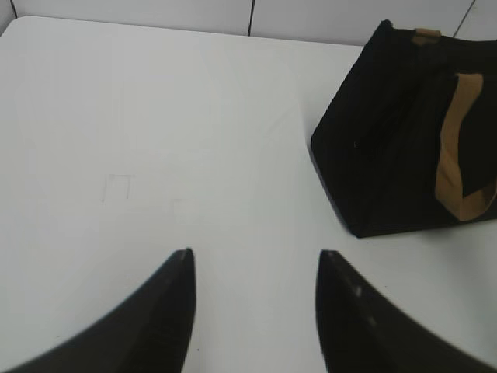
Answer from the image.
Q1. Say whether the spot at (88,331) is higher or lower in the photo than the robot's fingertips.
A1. lower

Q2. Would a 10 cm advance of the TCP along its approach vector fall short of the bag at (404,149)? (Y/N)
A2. Y

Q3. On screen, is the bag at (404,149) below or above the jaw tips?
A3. above

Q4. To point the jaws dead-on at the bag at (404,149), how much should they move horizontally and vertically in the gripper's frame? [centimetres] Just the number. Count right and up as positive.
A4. 13.8, -2.8

